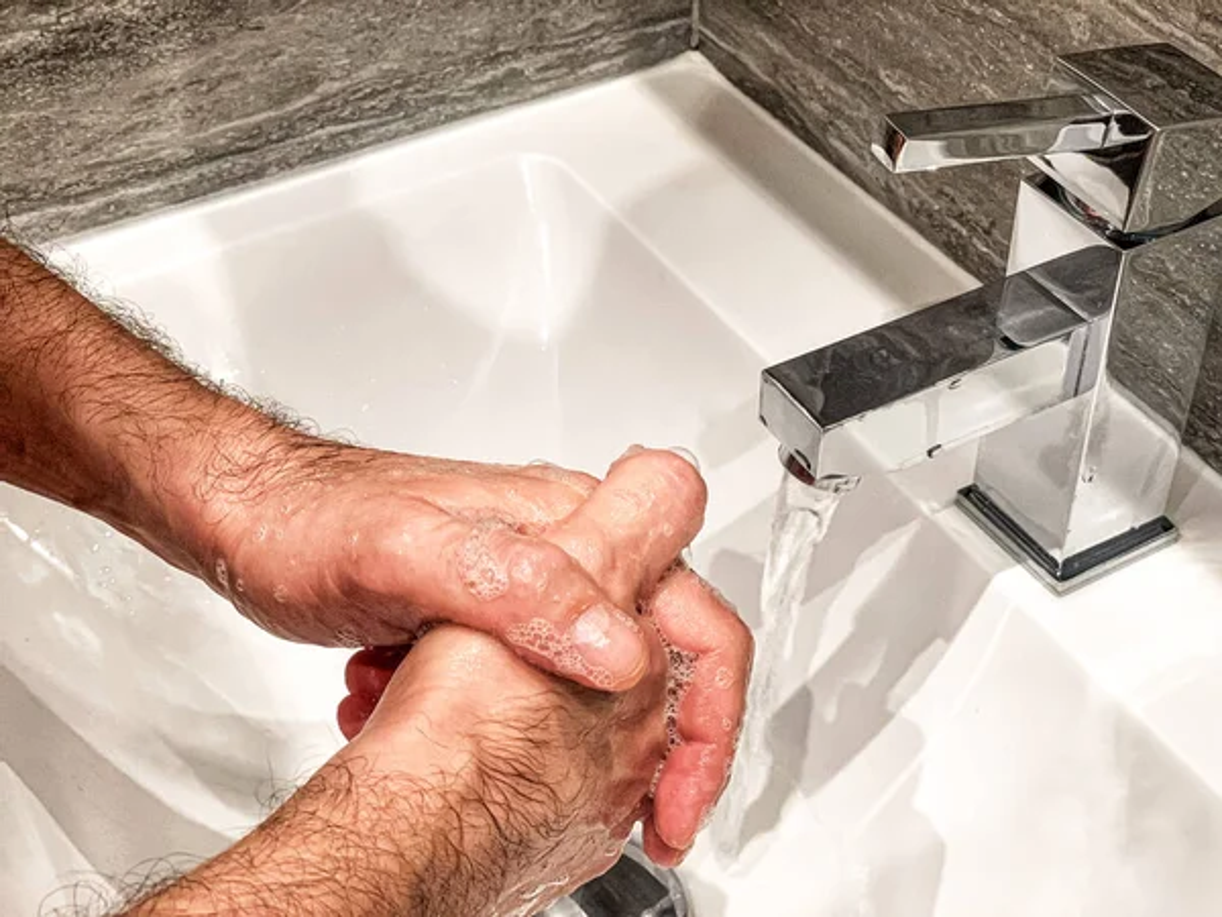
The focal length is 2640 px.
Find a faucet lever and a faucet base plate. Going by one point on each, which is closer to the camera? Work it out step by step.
Faucet lever: at (992, 131), depth ≈ 70.1 cm
Faucet base plate: at (1074, 563), depth ≈ 80.8 cm
Comparison: 70.1 < 80.8
Closer to the camera: faucet lever
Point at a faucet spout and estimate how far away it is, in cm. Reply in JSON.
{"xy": [943, 369], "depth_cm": 73.8}
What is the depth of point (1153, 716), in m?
0.767
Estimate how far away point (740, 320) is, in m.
0.897
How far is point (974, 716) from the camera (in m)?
0.816
